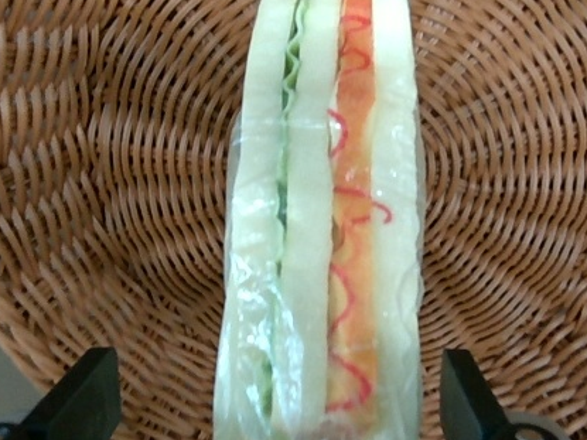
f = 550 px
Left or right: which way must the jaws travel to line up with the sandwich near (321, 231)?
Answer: Right.
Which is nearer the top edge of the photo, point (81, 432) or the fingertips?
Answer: The fingertips.
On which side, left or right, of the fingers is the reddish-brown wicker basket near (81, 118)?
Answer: Left.
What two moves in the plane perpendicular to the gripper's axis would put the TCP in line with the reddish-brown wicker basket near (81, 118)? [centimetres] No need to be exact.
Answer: Left 8 centimetres and up 7 centimetres.
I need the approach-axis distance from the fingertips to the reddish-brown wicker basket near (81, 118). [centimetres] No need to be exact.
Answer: 7 centimetres.
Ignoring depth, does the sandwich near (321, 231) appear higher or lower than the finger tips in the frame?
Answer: Higher.
